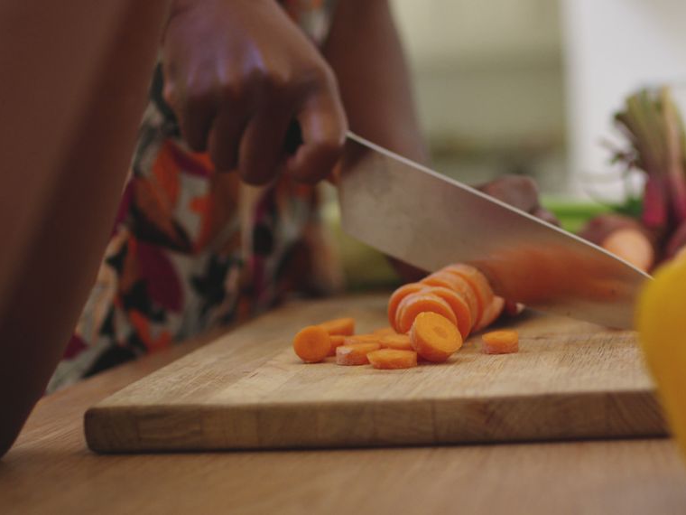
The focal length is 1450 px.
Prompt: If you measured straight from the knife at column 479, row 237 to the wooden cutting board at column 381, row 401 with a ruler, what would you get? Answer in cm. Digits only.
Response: 18.8

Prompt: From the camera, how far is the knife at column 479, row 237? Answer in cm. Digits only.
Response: 79.4

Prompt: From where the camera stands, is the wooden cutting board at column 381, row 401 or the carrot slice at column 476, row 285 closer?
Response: wooden cutting board

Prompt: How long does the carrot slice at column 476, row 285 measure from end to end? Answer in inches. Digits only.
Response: 1.1

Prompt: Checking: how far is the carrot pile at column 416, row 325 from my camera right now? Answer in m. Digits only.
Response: 0.708

